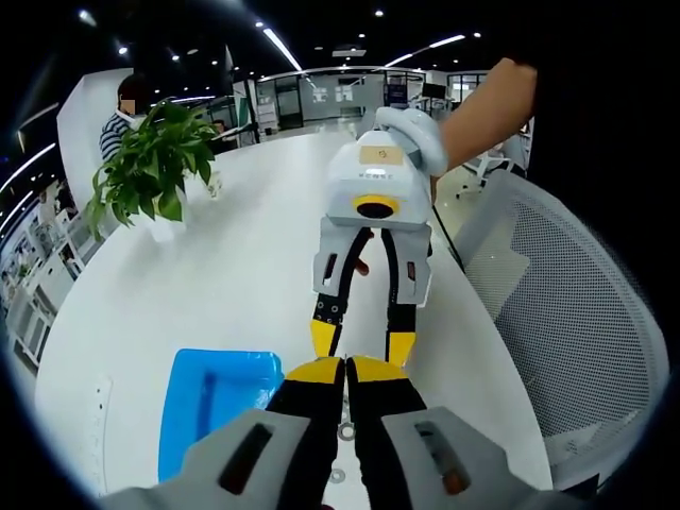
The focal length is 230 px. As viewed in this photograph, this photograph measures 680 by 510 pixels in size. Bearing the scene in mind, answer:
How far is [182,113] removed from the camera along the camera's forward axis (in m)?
0.34

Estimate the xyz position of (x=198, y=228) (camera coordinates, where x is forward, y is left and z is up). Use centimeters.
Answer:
(47.8, 37.1, 6.9)

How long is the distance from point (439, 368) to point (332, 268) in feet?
0.52

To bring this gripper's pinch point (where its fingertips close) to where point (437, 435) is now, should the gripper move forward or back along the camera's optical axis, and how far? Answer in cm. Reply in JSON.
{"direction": "back", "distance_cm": 7.2}

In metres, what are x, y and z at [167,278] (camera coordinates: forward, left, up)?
(0.341, 0.351, -0.045)

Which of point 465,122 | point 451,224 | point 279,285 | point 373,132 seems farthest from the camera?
point 451,224

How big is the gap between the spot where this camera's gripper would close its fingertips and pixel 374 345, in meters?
0.13

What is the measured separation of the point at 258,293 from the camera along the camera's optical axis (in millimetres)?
307

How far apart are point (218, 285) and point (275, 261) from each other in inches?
4.16

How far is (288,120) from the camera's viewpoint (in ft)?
17.16

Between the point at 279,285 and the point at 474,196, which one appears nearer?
the point at 279,285

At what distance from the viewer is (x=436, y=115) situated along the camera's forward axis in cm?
440.4

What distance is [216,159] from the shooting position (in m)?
1.20

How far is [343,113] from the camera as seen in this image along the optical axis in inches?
204.37

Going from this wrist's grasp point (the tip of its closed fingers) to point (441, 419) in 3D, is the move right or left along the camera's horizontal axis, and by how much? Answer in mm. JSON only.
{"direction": "right", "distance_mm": 25}

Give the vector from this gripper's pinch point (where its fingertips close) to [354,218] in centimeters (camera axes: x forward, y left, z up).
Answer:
(4.2, -0.3, 8.5)

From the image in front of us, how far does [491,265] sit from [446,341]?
153 mm

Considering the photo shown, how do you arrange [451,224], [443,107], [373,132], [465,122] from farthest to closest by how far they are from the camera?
1. [443,107]
2. [451,224]
3. [465,122]
4. [373,132]

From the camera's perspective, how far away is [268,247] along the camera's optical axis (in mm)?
392

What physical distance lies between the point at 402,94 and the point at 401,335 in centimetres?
662.4

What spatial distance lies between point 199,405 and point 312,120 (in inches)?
253.56

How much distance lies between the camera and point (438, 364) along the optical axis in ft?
0.68

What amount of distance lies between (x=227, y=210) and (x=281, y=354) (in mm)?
454

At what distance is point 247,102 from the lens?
131.3 centimetres

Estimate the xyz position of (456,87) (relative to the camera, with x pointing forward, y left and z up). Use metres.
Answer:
(4.185, -2.966, 4.494)

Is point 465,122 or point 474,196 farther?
point 474,196
